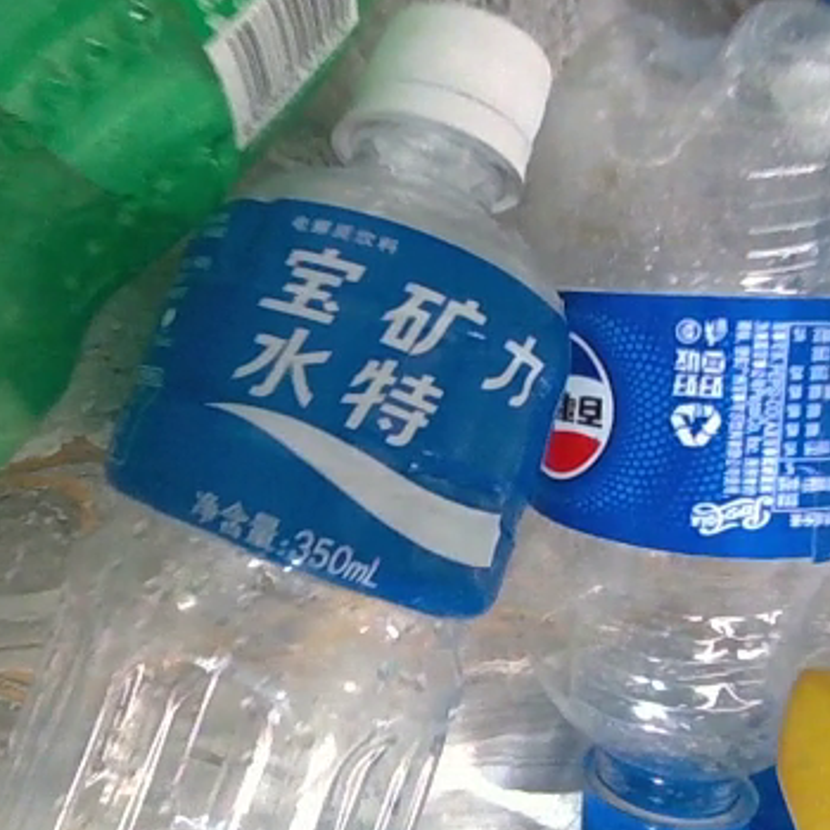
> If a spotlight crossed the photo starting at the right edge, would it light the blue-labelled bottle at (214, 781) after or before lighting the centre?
After.
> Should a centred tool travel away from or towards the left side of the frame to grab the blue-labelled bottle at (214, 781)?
Towards.
